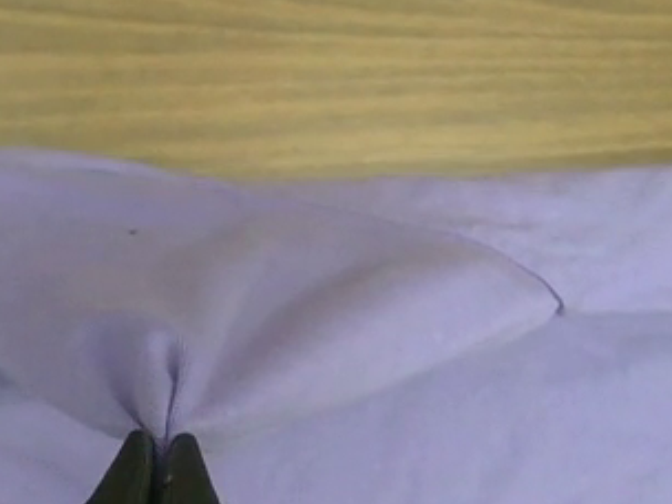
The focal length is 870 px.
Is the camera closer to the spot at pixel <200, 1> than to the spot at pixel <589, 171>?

yes

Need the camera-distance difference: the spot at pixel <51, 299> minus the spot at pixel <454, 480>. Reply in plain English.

My estimate is -0.081 m.

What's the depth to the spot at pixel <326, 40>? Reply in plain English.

Roughly 0.334 m.

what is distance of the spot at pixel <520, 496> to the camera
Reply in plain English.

I'd say 0.362 m.

